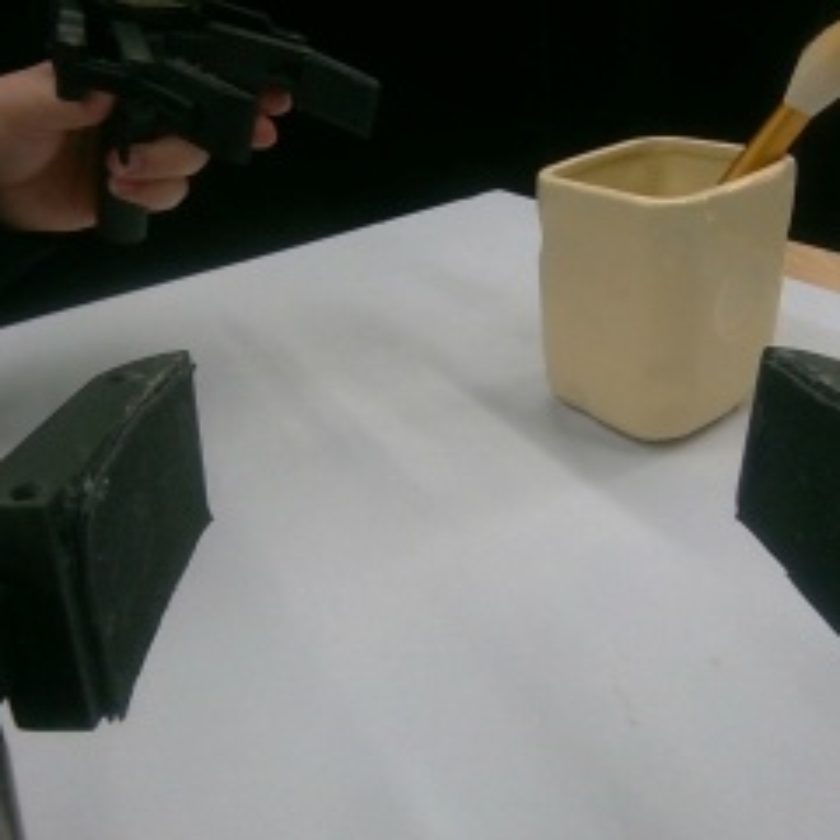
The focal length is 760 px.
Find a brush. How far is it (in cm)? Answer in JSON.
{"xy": [799, 96], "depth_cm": 29.3}
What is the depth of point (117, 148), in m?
0.342
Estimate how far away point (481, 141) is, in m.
0.876
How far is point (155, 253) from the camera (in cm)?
65.6
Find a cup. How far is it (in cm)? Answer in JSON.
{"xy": [663, 278], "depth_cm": 28.6}
